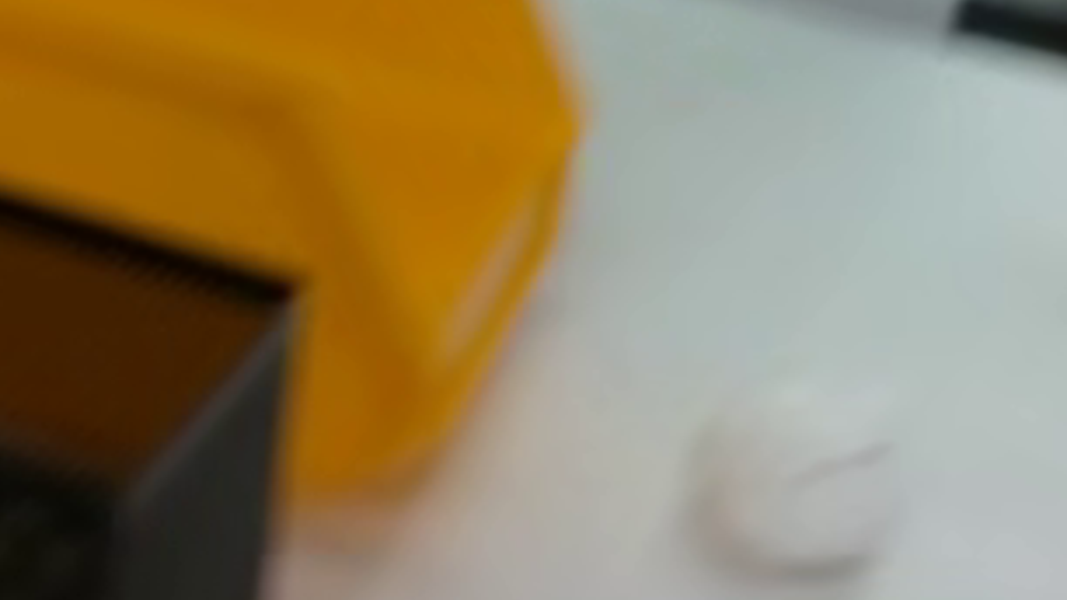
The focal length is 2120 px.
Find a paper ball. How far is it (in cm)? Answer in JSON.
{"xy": [796, 483], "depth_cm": 48.3}
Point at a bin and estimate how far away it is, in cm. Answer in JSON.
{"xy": [33, 54], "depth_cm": 43.9}
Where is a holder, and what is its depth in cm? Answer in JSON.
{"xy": [1, 573], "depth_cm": 31.6}
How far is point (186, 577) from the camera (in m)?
0.341
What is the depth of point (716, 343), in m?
0.583
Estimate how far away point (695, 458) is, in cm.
53.1
